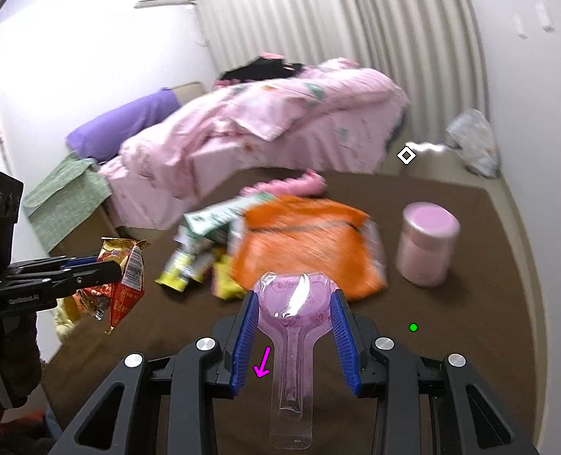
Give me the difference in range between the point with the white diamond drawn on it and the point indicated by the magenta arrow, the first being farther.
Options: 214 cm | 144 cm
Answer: 144 cm
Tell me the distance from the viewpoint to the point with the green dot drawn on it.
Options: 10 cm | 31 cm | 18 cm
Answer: 18 cm
